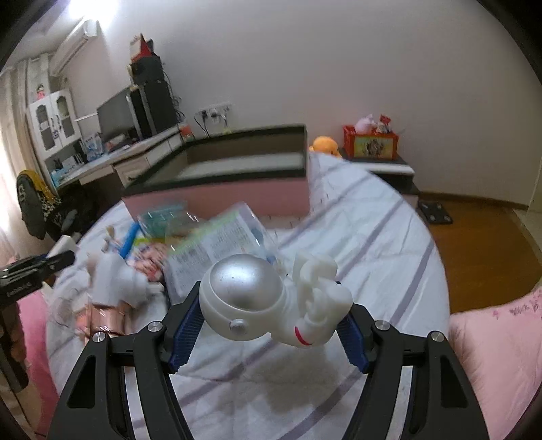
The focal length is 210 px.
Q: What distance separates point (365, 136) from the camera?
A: I'd estimate 1010 millimetres.
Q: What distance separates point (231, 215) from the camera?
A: I'd estimate 165 millimetres.
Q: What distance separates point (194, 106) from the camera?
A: I'd estimate 1236 millimetres.
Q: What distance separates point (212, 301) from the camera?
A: I'd estimate 86 millimetres.
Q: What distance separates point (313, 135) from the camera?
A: I'd estimate 1270 millimetres.
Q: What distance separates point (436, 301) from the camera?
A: I'd estimate 120 millimetres.
